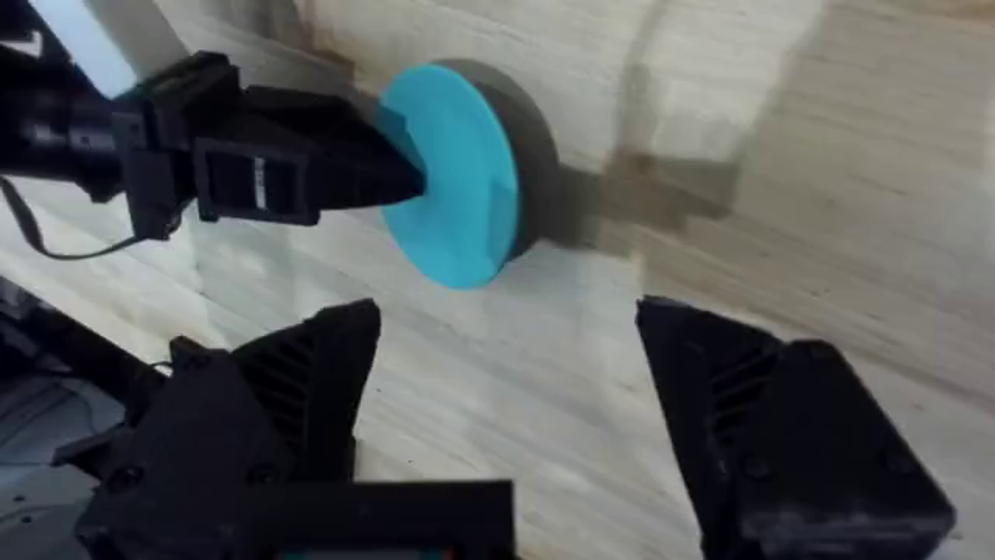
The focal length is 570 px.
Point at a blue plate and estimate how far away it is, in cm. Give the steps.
Location: (454, 226)
Edge pixels: (442, 67), (457, 286)
Size in pixels = sqrt((457 - 442)^2 + (286 - 67)^2) = 220 px
Physical size: about 11.5 cm
Distance from the camera = focal length * physical size / size in pixels = 570 * 11.5 / 220 = 29.8 cm
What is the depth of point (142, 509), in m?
0.107
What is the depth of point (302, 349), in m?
0.160
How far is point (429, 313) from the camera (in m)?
0.368
